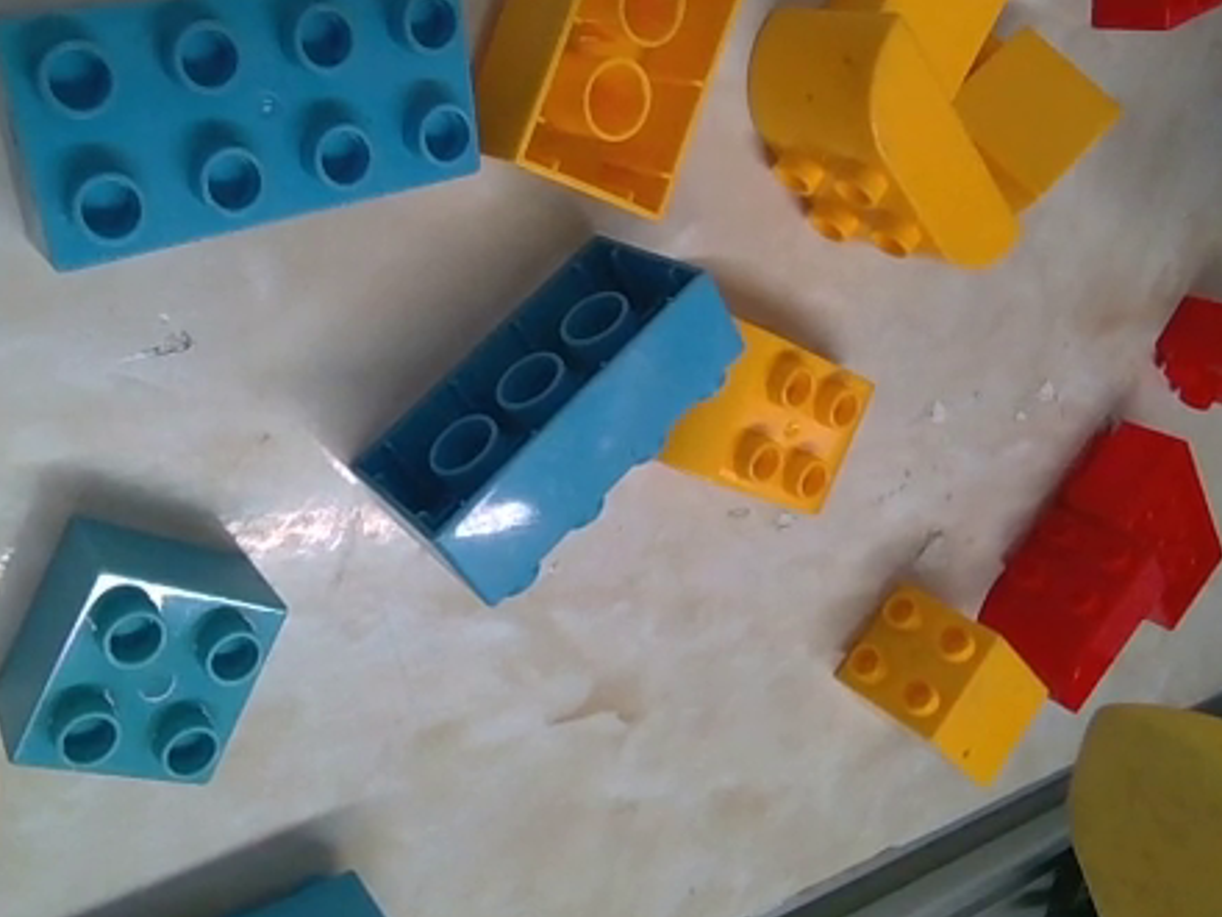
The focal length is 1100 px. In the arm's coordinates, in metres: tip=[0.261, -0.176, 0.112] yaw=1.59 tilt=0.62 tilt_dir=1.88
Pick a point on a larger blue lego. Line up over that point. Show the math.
Larger blue lego: pixel (506, 454)
Spot straight below the gripper: (176, 415)
Offset right in the image ≈ 0.048 m
Offset up in the image ≈ -0.009 m
Image right, in the arm's axes = (cos(yaw), sin(yaw)) = (cos(1.59), sin(1.59)) = (-0.019, 1.000)
Image up, in the arm's axes = (-sin(yaw), cos(yaw)) = (-1.000, -0.019)
Move = offset right * image right + offset up * image up = 0.048 * (-0.019, 1.000) + (-0.009) * (-1.000, -0.019) = (0.008, 0.048) m
Target = tip + move = (0.261, -0.176) + (0.008, 0.048) = (0.269, -0.128) m
Distance to move = sqrt(0.008^2 + 0.048^2) = 0.049 m
Lined up before the move (within 0.02 m)? 0.049 >= 0.02, so no
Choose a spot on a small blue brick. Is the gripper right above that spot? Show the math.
Small blue brick: pixel (143, 640)
Spot straight below the gripper: (176, 415)
Offset right in the image ≈ -0.012 m
Offset up in the image ≈ -0.026 m
Image right, in the arm's axes = (cos(yaw), sin(yaw)) = (cos(1.59), sin(1.59)) = (-0.019, 1.000)
Image up, in the arm's axes = (-sin(yaw), cos(yaw)) = (-1.000, -0.019)
Move = offset right * image right + offset up * image up = -0.012 * (-0.019, 1.000) + (-0.026) * (-1.000, -0.019) = (0.026, -0.012) m
Target = tip + move = (0.261, -0.176) + (0.026, -0.012) = (0.287, -0.188) m
Distance to move = sqrt(0.026^2 + (-0.012)^2) = 0.029 m
Lined up (within 0.02 m)? 0.029 >= 0.02, so no
